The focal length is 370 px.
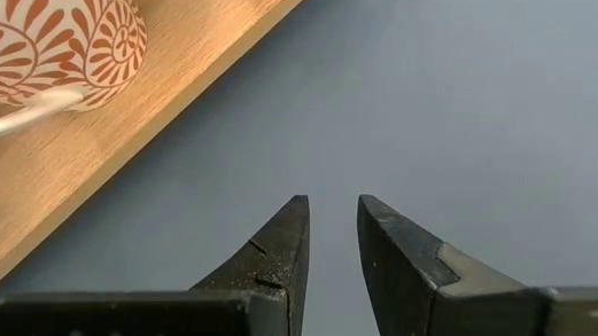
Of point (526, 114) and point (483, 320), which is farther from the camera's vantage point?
point (526, 114)

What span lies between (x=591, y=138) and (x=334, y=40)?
0.134m

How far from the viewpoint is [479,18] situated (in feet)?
0.620

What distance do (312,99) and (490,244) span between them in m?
0.112

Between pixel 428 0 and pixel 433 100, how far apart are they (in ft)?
0.185

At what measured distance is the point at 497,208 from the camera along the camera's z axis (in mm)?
174

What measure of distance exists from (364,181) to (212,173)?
0.081 metres

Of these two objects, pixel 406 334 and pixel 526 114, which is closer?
pixel 406 334

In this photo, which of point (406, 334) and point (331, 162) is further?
point (331, 162)

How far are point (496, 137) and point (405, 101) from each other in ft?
0.153

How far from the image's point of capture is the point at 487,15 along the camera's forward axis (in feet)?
0.618

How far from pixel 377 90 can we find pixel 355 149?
3.4 cm

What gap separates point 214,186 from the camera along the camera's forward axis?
202mm

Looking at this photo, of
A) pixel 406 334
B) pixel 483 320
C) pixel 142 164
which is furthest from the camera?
pixel 142 164

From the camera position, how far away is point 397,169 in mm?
185

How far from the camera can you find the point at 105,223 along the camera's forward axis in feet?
0.695

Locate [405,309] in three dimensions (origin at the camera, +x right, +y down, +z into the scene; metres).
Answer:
(0.021, 0.028, 0.074)

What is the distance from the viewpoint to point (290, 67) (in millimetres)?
204

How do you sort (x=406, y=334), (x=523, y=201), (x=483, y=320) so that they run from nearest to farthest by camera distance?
(x=483, y=320) → (x=406, y=334) → (x=523, y=201)

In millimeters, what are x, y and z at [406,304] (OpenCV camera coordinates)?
(21, 27, 73)

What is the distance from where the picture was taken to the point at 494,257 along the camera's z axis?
0.171m

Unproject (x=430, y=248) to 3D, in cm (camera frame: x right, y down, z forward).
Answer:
(2.6, 1.6, 7.4)

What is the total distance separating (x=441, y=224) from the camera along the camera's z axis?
0.581 feet
